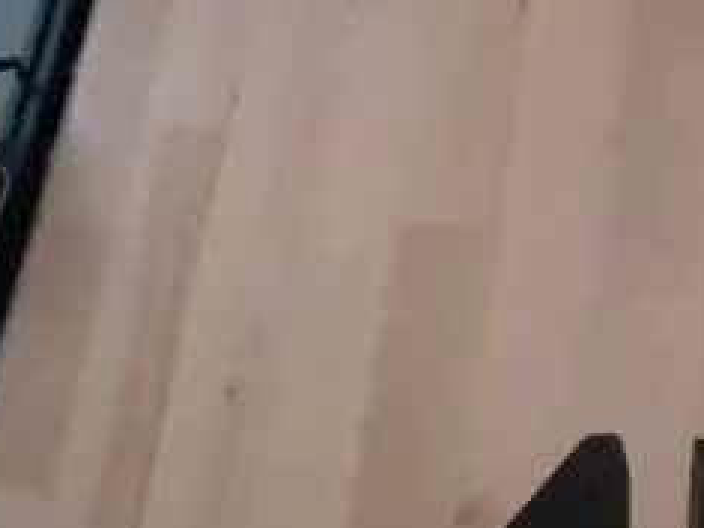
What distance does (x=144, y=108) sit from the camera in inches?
20.45

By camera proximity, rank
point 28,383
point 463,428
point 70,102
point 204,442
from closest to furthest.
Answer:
point 463,428 → point 204,442 → point 28,383 → point 70,102

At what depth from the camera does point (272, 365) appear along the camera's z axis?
0.448 m

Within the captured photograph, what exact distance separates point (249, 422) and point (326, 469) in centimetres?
4.3

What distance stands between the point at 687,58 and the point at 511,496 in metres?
0.212

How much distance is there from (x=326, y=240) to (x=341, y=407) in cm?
7.9

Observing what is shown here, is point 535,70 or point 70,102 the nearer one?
point 535,70

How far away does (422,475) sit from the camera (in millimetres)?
407

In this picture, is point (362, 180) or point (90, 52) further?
point (90, 52)

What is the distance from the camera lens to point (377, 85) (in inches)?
18.75

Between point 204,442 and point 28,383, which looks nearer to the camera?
point 204,442

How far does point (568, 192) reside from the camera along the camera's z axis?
42.4 centimetres

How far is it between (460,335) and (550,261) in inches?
2.00

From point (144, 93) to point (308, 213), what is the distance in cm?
11.5

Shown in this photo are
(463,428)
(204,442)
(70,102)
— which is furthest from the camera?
(70,102)

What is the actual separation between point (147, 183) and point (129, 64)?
69 mm

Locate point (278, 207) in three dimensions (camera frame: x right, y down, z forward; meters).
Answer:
(-0.031, -0.026, 0.474)

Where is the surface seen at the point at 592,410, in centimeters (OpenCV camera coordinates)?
(9.9, 6.1, 38.9)

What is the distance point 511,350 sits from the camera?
410mm

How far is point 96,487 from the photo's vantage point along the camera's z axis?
46.0 centimetres

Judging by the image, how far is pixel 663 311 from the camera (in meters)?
0.391

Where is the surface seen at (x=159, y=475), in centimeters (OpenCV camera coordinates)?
(-8.2, 9.4, 45.1)

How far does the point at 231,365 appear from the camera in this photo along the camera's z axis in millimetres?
456
